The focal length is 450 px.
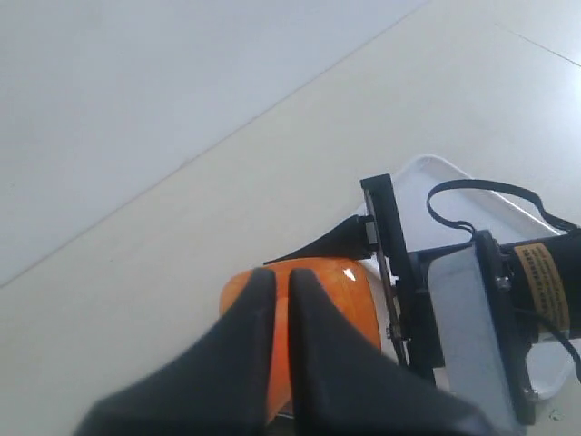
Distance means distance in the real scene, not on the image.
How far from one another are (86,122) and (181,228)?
0.168 m

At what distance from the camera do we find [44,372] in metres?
0.436

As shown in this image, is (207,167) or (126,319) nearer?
(126,319)

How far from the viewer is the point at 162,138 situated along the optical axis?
52.3 centimetres

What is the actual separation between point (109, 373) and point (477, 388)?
14.56 inches

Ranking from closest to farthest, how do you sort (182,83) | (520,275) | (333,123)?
(520,275), (182,83), (333,123)

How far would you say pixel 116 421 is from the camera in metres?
0.050

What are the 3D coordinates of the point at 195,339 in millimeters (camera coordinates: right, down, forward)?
(-95, 144, 458)

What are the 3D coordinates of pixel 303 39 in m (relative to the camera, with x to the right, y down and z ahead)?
(0.021, -0.219, 0.622)

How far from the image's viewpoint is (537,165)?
582 mm

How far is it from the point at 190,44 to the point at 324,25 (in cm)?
24.2

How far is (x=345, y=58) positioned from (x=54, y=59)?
46.2cm

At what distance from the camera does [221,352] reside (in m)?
0.073

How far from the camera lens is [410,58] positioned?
0.715 meters

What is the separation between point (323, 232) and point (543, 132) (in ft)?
1.124

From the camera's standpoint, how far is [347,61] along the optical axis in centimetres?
71.3

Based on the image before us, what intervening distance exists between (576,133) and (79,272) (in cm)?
65.9

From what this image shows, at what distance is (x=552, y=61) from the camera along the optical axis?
2.324ft

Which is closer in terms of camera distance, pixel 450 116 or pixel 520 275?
pixel 520 275

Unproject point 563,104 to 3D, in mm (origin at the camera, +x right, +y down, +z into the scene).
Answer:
(395, -135, 650)

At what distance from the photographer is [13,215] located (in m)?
0.418

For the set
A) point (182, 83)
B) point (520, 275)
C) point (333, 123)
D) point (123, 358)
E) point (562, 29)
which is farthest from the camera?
point (562, 29)
